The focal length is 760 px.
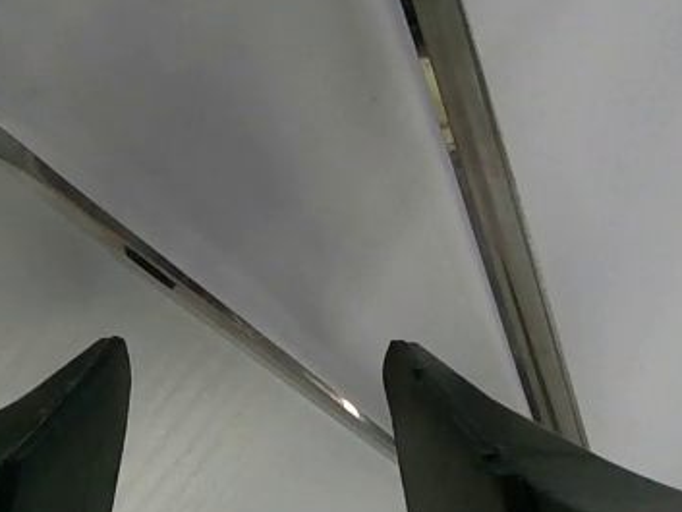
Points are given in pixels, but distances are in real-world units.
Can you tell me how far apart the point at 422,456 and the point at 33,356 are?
3.28 inches

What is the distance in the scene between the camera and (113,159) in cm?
15.1

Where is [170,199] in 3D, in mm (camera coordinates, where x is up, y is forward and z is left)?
(12, 159, 36)

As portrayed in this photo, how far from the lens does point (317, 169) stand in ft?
0.572

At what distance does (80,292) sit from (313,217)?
5.6 cm

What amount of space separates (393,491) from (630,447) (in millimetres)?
92

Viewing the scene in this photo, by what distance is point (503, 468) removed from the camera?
0.088m

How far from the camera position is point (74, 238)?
0.495 ft

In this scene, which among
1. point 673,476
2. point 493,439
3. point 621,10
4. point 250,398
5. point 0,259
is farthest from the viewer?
point 673,476

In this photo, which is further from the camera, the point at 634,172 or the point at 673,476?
the point at 673,476

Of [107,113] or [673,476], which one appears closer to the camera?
[107,113]

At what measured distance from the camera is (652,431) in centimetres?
25.8

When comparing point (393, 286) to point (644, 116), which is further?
point (644, 116)

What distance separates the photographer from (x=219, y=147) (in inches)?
6.36

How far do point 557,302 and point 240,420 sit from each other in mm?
99

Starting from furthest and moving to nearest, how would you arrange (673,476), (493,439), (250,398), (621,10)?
(673,476), (621,10), (250,398), (493,439)

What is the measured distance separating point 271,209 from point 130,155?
1.36 inches

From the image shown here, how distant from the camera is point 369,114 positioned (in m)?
0.178

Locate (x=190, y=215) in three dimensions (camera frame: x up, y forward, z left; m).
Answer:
(0.009, 0.162, 0.033)

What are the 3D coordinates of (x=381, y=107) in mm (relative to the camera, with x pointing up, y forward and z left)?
(35, 179, -9)

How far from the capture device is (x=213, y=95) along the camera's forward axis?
0.520ft

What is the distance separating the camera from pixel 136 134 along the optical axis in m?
0.152

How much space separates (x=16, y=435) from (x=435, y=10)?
0.134 m
